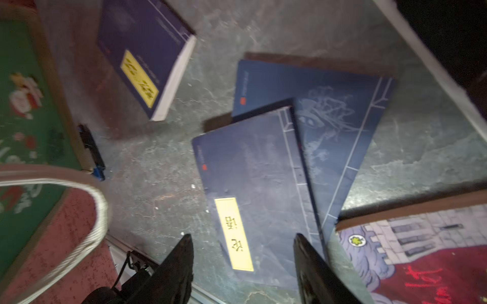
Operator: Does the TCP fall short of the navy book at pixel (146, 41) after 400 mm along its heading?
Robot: No.
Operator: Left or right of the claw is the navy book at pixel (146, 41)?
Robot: left
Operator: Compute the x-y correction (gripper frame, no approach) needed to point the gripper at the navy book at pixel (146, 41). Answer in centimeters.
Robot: 13.9 to the left and 10.8 up
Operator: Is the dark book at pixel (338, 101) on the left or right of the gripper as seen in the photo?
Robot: right
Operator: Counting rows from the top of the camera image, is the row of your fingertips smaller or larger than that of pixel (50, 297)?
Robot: Smaller.
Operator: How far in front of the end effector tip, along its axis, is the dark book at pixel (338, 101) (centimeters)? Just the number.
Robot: 8.5
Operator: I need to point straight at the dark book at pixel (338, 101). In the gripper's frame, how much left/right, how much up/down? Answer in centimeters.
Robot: 8.2 to the right and 5.7 up
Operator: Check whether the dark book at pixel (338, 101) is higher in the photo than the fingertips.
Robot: Yes.
